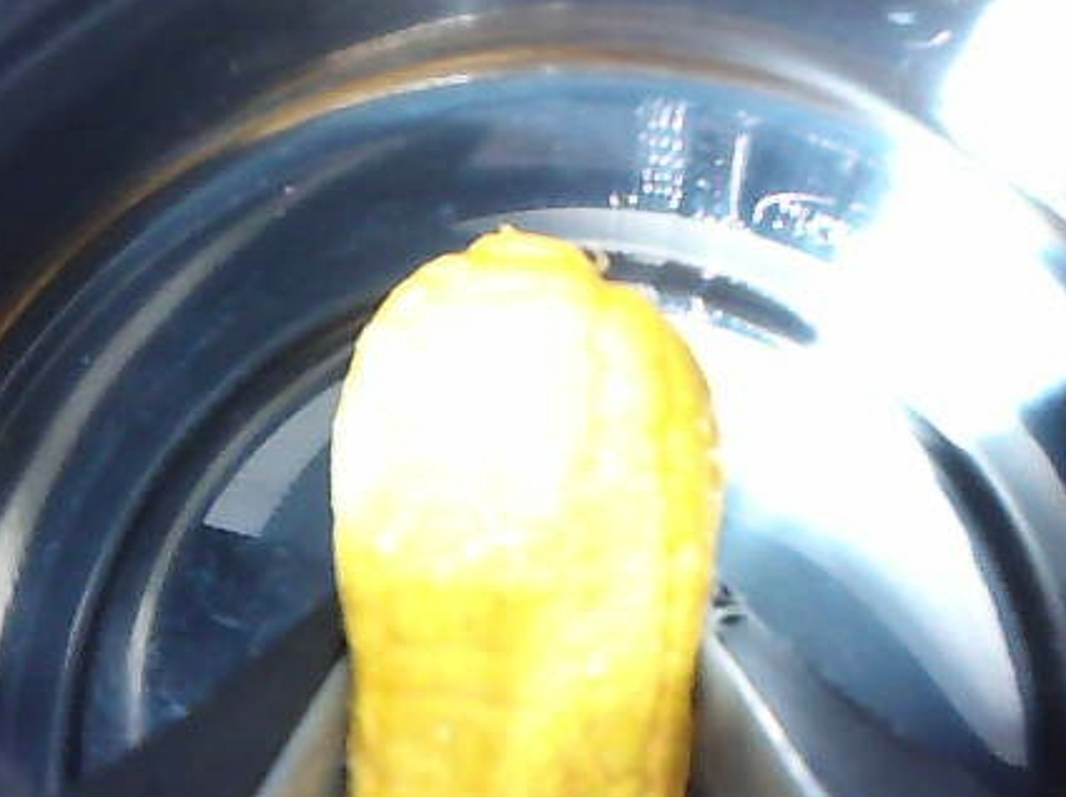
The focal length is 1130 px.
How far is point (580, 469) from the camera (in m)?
0.099
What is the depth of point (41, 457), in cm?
16.4
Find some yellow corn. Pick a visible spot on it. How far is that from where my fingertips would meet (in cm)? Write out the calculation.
Where the fingertips would meet: at (525, 605), depth ≈ 13.4 cm
Yellow corn: at (522, 592), depth ≈ 9.8 cm
Ahead = object depth − fingertip depth = 9.8 − 13.4 = -3.6 cm
Right of the fingertips ≈ 0.0 cm
Down from the fingertips ≈ -0.8 cm
Distance = √(ahead² + right² + down²) = √((-3.6)² + 0.0² + (-0.8)²) = 3.7 cm
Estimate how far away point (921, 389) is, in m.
0.161
